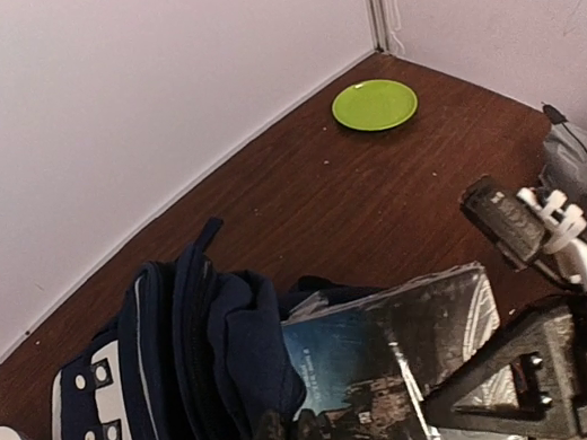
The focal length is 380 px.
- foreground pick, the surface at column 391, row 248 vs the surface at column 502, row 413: surface at column 502, row 413
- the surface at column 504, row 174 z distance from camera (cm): 50.2
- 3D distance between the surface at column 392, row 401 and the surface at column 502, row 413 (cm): 6.2
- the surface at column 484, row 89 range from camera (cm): 62.8
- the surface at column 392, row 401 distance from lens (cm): 18.8
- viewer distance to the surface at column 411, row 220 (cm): 49.9
